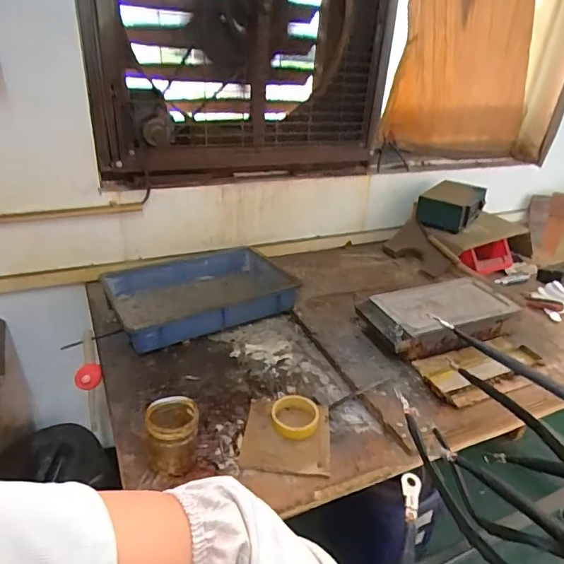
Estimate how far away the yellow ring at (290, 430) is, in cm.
86.3
